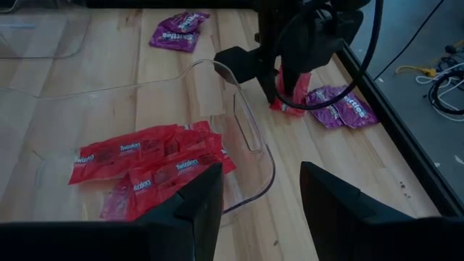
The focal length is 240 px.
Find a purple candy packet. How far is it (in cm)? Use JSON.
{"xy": [167, 39], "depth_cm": 44.5}
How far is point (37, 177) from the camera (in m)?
0.278
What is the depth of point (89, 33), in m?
0.441
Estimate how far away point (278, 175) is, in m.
0.313
